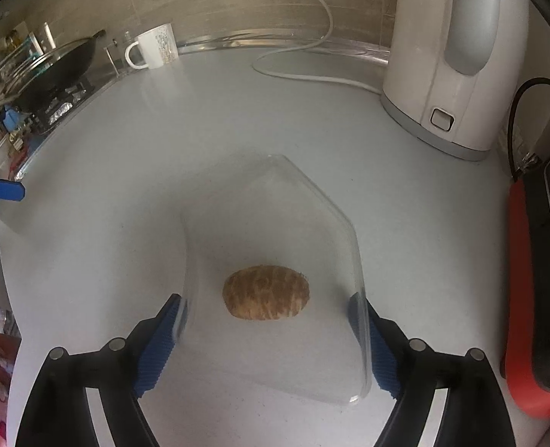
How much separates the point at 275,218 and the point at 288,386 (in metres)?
0.101

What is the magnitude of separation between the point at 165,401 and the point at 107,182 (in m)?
0.208

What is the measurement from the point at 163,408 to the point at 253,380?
0.058 m

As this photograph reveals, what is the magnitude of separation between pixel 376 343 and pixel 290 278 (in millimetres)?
51

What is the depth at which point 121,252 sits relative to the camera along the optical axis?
0.149m

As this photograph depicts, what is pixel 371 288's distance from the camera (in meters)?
0.122

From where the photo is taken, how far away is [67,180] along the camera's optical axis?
21.7 centimetres

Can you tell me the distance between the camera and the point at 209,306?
0.408 ft

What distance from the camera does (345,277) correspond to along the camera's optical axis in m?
0.127

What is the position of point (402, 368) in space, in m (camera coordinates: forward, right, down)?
(0.060, 0.044, 0.049)

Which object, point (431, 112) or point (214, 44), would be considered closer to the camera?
point (431, 112)

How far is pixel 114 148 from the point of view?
0.229 meters

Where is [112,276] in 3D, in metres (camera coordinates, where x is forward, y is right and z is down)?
(0.139, -0.118, 0.037)

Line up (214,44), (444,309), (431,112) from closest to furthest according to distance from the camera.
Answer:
(444,309)
(431,112)
(214,44)

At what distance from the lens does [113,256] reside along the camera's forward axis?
0.148 m

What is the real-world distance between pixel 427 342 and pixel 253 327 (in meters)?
0.100

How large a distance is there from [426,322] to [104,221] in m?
0.252

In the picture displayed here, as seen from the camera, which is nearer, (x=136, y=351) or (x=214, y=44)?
(x=136, y=351)

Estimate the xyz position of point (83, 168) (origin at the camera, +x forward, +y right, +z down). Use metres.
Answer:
(0.222, -0.244, -0.075)

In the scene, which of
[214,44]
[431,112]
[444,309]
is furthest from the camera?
[214,44]

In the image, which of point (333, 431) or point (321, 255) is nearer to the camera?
point (333, 431)

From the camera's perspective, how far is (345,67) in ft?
0.933

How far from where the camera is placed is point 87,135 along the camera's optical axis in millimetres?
275
